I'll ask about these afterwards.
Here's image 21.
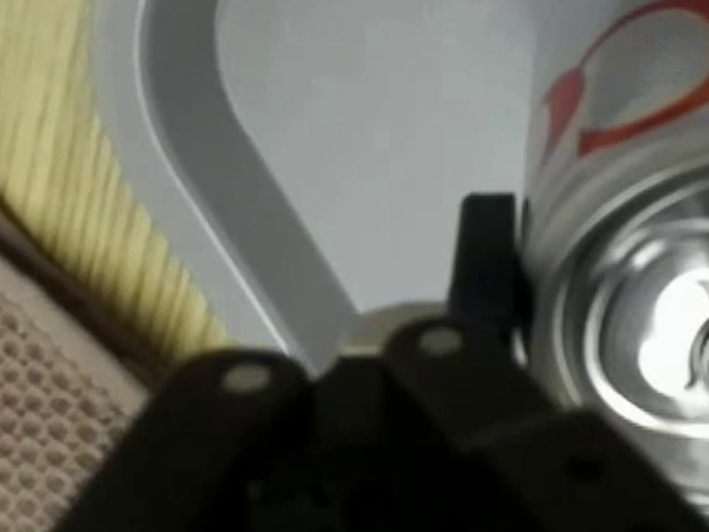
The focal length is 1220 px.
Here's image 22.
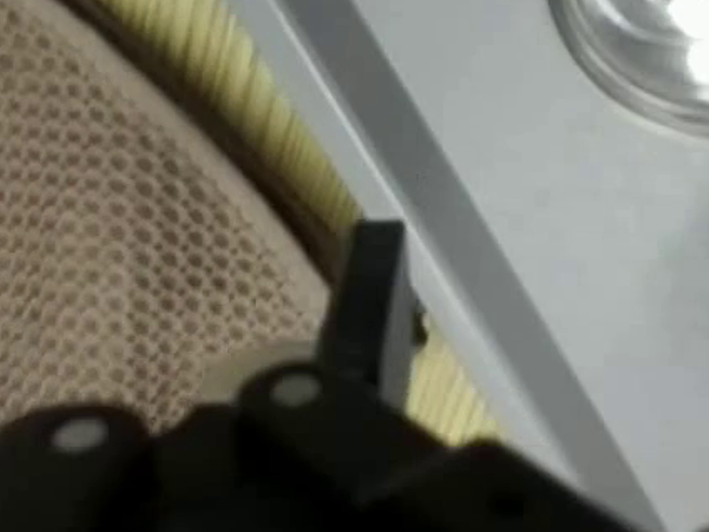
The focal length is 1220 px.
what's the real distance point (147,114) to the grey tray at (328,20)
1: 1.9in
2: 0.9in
1
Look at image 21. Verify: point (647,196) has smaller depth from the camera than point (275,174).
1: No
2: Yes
2
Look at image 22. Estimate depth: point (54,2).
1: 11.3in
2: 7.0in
1
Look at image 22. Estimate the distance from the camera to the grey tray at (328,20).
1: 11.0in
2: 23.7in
1
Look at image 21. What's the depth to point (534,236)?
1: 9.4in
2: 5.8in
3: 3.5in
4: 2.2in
2
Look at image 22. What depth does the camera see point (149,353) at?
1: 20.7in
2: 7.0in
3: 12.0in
3
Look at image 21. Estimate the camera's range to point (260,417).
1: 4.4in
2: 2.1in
1
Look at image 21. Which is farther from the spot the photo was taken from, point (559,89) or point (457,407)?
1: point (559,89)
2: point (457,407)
1
